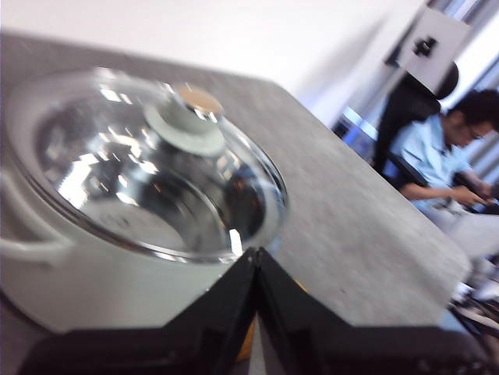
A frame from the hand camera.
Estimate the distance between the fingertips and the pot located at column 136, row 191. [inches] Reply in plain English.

Distance is 11 inches.

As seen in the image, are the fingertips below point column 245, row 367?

No.

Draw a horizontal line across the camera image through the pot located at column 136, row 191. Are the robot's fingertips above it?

No.

